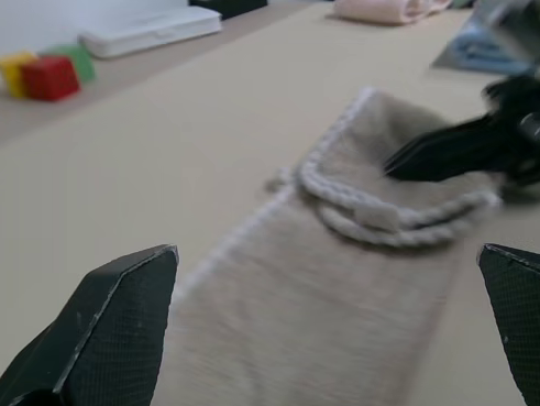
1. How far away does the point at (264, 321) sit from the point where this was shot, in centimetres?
About 18.8 centimetres.
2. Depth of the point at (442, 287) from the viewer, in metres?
It's about 0.203 metres away.
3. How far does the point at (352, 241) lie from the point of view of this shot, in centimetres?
It's roughly 22.9 centimetres from the lens.
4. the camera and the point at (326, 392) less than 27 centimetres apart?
Yes
